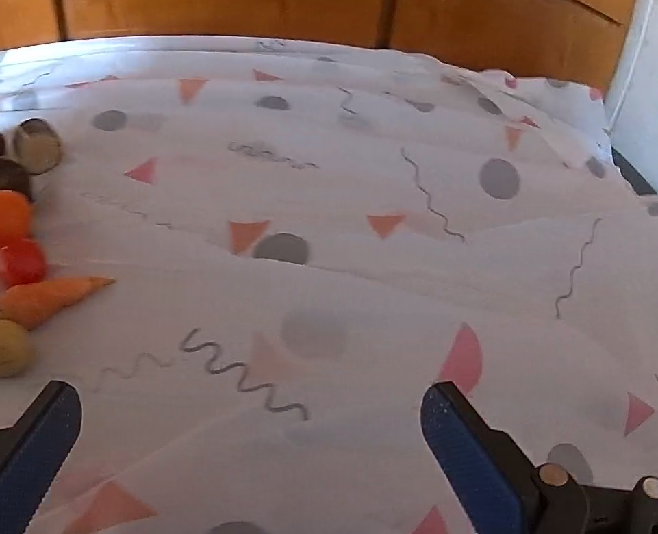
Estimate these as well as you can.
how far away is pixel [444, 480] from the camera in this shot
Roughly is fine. 15 centimeters.
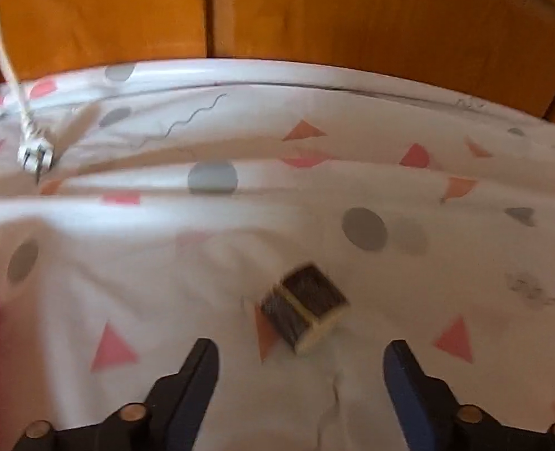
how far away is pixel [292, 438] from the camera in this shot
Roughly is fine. 13 centimeters.
